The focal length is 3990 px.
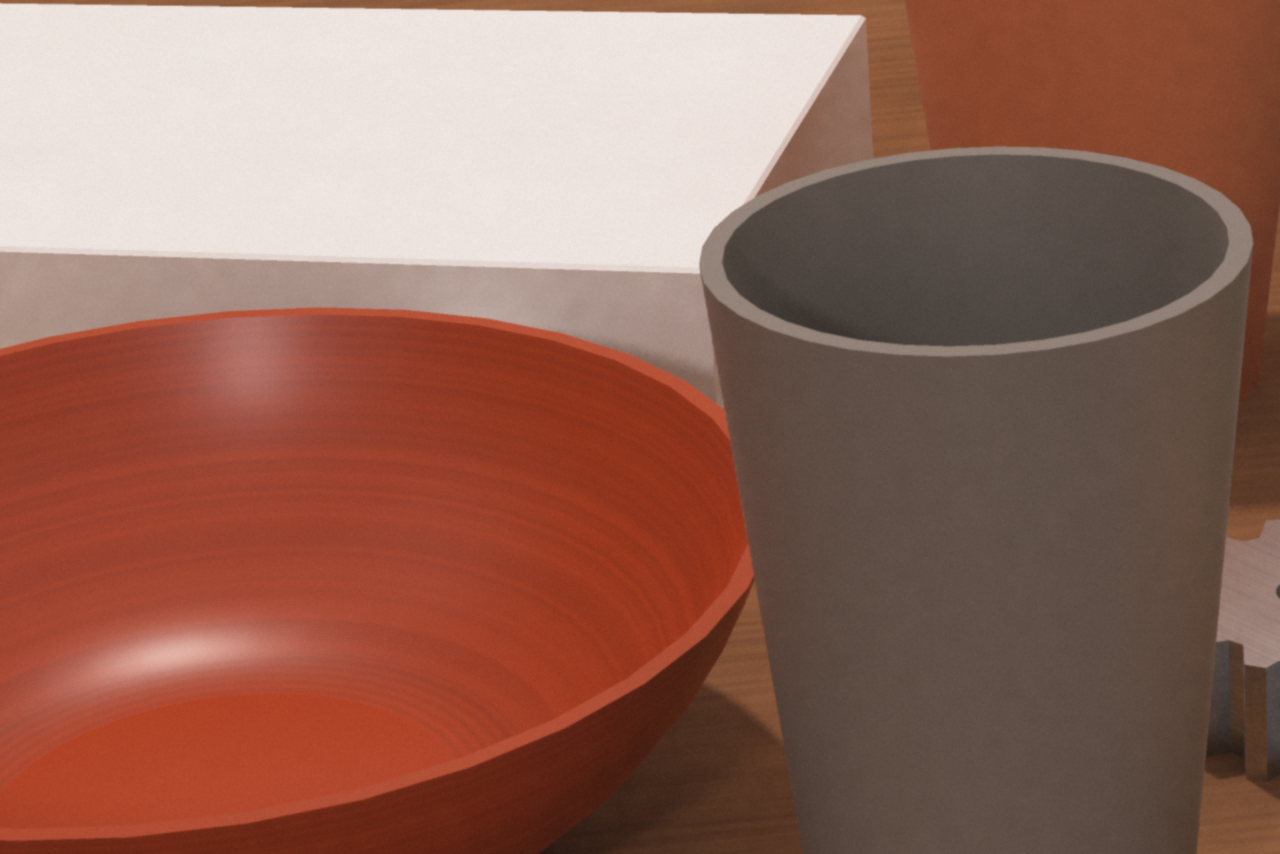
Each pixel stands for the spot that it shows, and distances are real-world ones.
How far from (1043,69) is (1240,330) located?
0.619 ft

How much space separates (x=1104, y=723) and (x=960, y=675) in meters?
0.02

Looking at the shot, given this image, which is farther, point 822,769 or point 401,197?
point 401,197

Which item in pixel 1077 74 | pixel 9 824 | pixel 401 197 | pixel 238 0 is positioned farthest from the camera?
pixel 238 0

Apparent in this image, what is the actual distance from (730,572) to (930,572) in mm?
96

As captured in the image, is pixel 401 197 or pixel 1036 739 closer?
pixel 1036 739

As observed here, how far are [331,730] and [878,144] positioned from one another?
10.84 inches

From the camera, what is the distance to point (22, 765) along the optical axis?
2.063 ft

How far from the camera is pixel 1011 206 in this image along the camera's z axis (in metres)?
0.54

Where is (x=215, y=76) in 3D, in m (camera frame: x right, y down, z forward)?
(-0.086, -0.071, 0.809)

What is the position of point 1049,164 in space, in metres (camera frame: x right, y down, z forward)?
(0.055, -0.035, 0.539)

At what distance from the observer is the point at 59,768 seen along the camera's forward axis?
0.63 metres

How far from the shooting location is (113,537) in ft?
2.17

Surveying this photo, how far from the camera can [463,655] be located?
25.30 inches

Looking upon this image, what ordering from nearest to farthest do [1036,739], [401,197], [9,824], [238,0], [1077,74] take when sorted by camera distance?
[1036,739] < [9,824] < [1077,74] < [401,197] < [238,0]

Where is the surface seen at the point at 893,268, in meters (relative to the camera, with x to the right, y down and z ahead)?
(0.035, -0.022, 0.545)

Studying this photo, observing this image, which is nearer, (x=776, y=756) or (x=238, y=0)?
(x=776, y=756)

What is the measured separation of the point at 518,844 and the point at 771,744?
0.09m

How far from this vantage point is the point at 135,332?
66.9 centimetres

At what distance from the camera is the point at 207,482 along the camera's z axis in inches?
26.28

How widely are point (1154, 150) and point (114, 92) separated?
226mm

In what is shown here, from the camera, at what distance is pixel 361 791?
0.52 meters

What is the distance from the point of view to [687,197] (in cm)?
72.8
